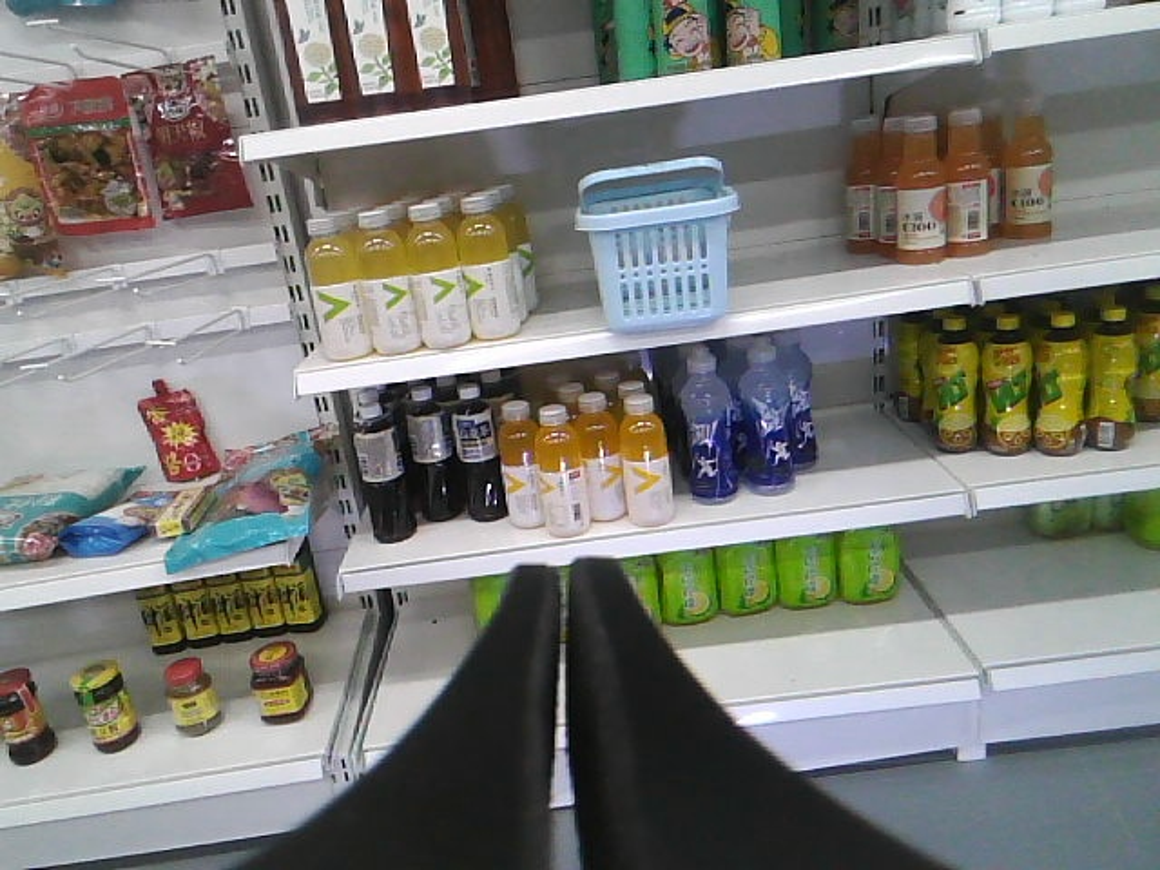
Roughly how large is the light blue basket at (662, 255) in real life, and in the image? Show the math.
Real size ~ 18.7 cm
Endpoints: (650, 163), (673, 327)
Size in pixels = sqrt((673 - 650)**2 + (327 - 163)**2) = 166 px
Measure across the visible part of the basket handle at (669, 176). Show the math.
Real size ~ 16.3 cm
Endpoints: (578, 183), (723, 173)
Size in pixels = sqrt((723 - 578)**2 + (183 - 173)**2) = 145 px
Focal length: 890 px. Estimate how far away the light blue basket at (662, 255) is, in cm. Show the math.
Distance = focal length * real size / size in pixels = 890 * 18.7 / 166 = 100.3 cm
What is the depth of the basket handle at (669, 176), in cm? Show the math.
Distance = focal length * real size / size in pixels = 890 * 16.3 / 145 = 100.0 cm
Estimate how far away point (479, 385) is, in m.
1.183
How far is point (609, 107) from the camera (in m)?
1.066
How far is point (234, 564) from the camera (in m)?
1.138
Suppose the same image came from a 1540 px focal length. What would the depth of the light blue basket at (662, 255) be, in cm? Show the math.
Distance = focal length * real size / size in pixels = 1540 * 18.7 / 166 = 173.5 cm
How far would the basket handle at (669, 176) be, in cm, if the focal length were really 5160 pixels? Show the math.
Distance = focal length * real size / size in pixels = 5160 * 16.3 / 145 = 580.1 cm
